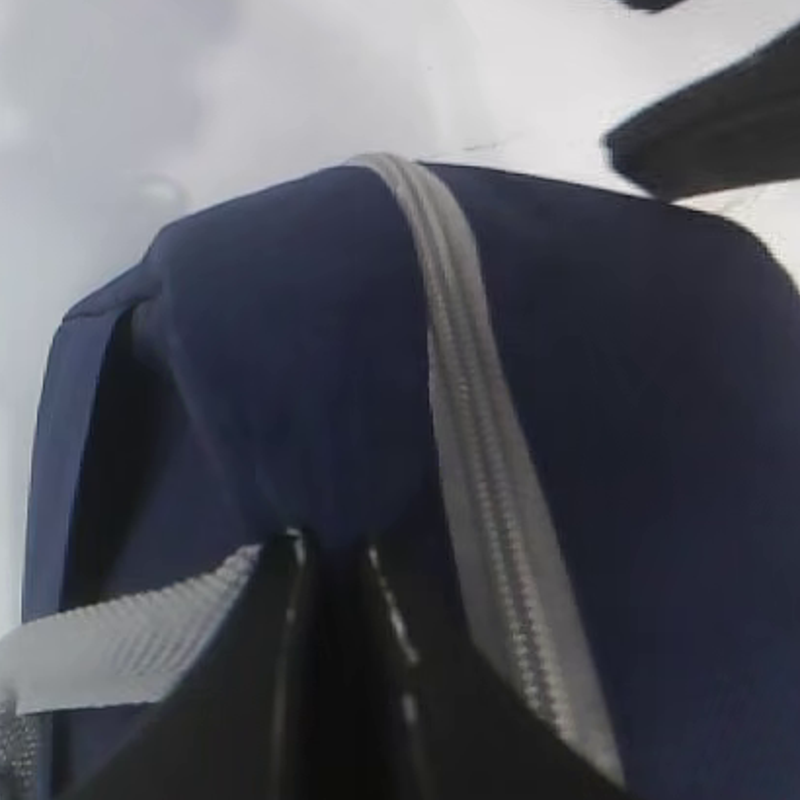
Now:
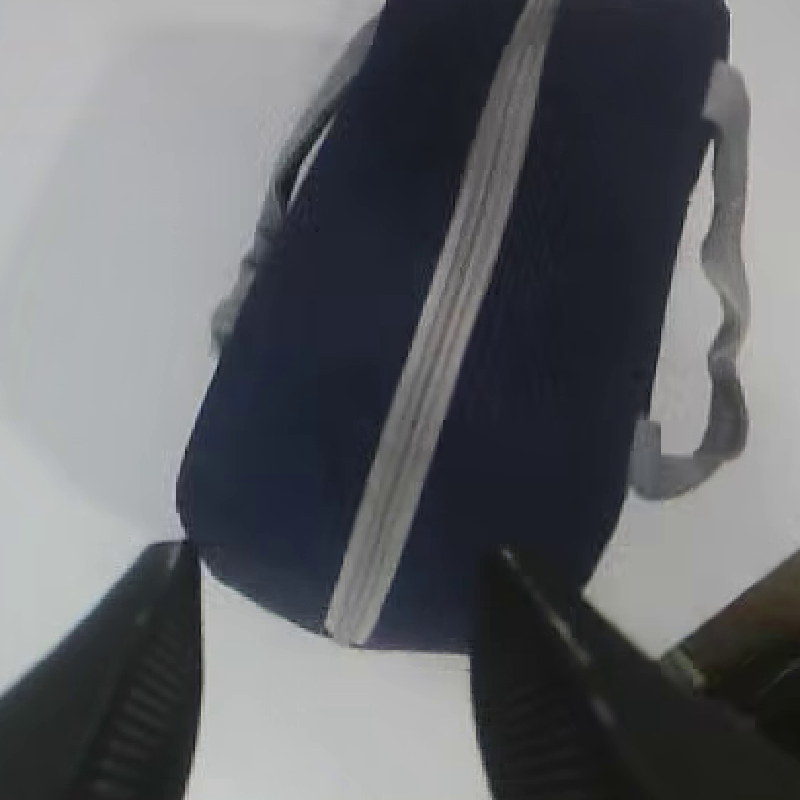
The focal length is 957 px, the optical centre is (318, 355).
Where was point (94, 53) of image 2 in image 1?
out of view
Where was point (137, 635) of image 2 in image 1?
on the gripper
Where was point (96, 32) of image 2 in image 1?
out of view
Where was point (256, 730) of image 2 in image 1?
out of view
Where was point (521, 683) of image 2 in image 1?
on the gripper
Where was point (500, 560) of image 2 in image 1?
on the gripper
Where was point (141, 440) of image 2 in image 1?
out of view
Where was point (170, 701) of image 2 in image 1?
on the gripper
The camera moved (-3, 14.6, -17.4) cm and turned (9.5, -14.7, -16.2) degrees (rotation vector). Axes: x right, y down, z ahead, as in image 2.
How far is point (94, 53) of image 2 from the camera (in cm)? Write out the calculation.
Same point in image 1: out of view, so can't triangulate
Estimated depth: about 56.9 cm
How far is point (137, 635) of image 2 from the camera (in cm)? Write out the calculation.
Same point in image 1: it moves with the camera, so can't triangulate
Estimated depth: about 9.1 cm
